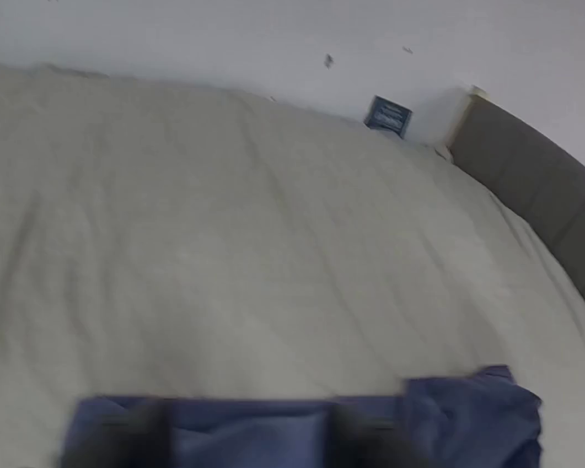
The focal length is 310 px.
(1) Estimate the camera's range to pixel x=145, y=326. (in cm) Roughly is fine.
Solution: 23 cm.
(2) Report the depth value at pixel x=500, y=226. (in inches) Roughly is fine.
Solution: 29 in.
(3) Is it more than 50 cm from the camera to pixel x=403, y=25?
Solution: Yes.
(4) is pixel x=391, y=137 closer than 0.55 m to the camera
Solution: No.
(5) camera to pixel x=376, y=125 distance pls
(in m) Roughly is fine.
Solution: 1.20 m.
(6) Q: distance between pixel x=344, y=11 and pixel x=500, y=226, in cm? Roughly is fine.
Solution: 83 cm.
